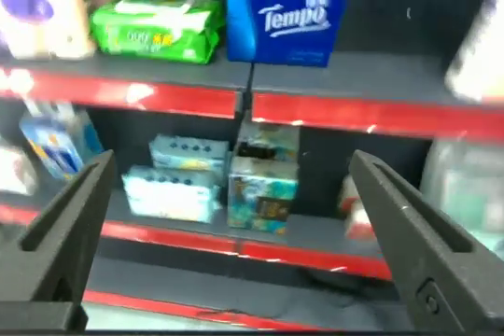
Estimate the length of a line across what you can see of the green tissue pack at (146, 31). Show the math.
True span ≈ 19.7 cm
Endpoints: (92, 31), (217, 31)
Span in pixels = 217 - 92 = 125 px
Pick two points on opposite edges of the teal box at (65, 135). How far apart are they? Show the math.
True span ≈ 16.0 cm
Endpoints: (37, 153), (90, 120)
Span in pixels = √((90 - 37)² + (153 - 120)²) = 62 px
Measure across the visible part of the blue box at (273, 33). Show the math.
True span ≈ 15.5 cm
Endpoints: (228, 33), (336, 33)
Span in pixels = 336 - 228 = 108 px
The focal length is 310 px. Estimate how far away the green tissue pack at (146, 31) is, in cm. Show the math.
Distance = focal length · true span / span in pixels = 310 · 19.7 / 125 = 48.9 cm
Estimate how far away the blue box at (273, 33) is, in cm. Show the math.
Distance = focal length · true span / span in pixels = 310 · 15.5 / 108 = 44.5 cm
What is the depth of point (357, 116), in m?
0.417
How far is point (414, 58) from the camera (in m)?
0.491
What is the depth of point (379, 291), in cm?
97.7
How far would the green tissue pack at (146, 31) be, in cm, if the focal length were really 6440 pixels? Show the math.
Distance = focal length · true span / span in pixels = 6440 · 19.7 / 125 = 1014.9 cm
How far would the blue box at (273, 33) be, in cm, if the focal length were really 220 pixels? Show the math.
Distance = focal length · true span / span in pixels = 220 · 15.5 / 108 = 31.6 cm
